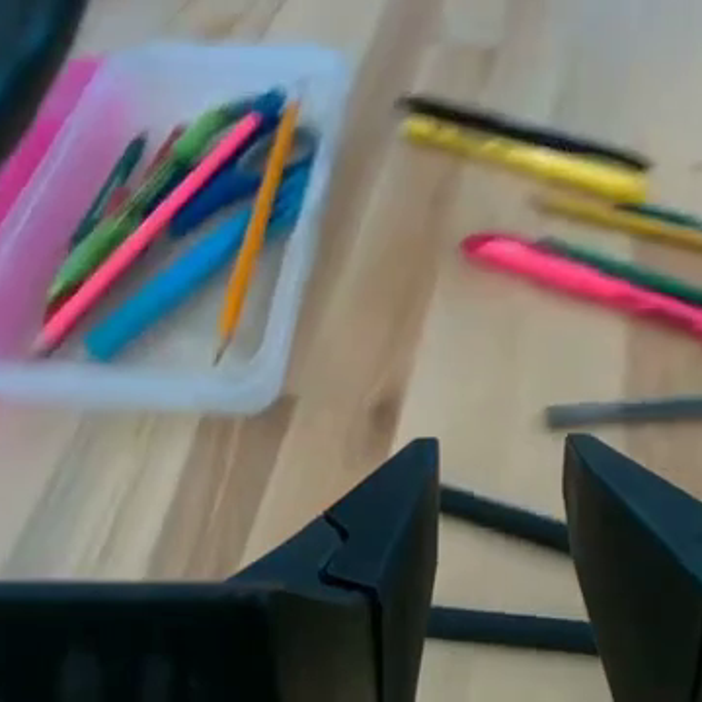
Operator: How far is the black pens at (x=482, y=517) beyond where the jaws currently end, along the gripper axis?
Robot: I'd say 9.6 cm.
